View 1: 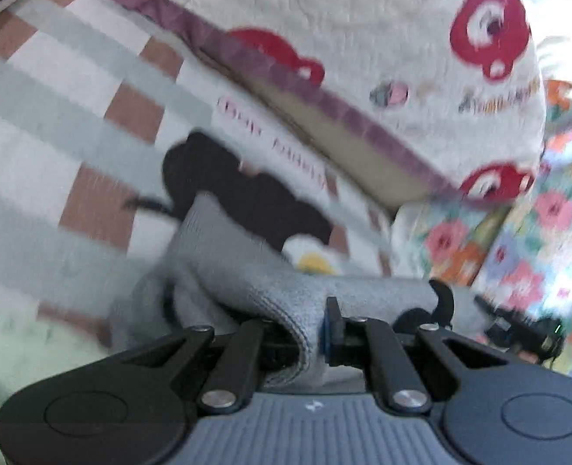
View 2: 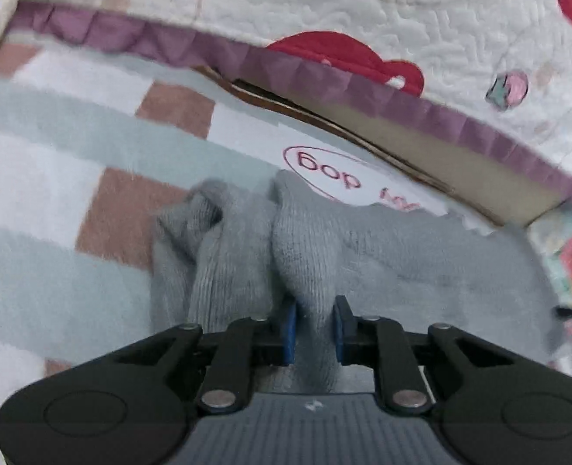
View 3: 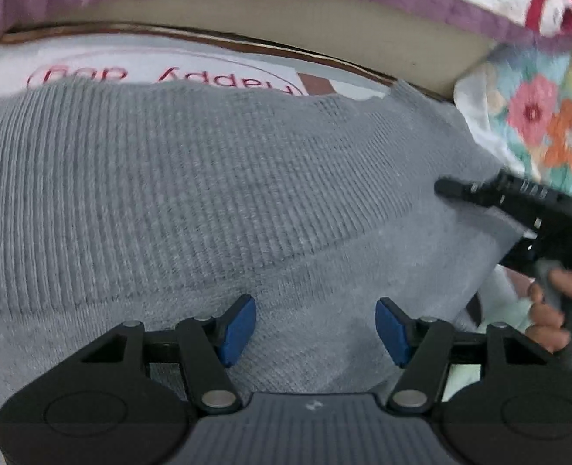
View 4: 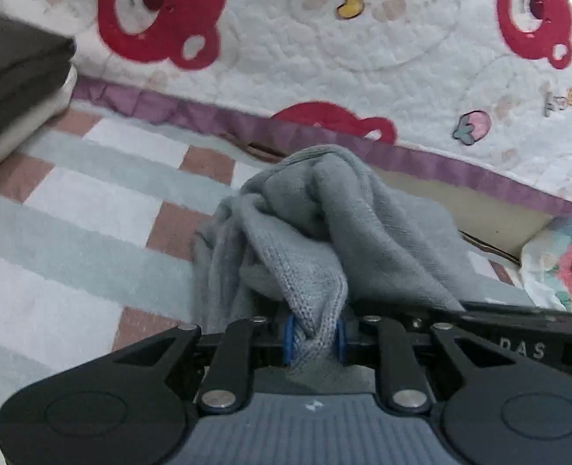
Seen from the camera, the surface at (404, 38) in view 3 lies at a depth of 15 inches.
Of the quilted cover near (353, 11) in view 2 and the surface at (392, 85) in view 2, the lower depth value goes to the quilted cover near (353, 11) in view 2.
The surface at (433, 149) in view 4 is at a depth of 19 inches.
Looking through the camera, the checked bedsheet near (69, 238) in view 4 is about 9 inches away.
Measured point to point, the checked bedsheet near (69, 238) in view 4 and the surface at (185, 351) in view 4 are 9 inches apart.
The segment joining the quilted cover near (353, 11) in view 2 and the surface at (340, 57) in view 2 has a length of 2 inches.
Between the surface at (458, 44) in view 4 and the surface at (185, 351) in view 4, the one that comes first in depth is the surface at (185, 351) in view 4.
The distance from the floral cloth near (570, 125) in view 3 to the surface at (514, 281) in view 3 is 19 inches.
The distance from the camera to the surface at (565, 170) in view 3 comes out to 19 inches.
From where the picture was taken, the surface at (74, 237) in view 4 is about 10 inches away.
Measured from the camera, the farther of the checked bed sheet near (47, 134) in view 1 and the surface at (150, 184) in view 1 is the surface at (150, 184) in view 1.
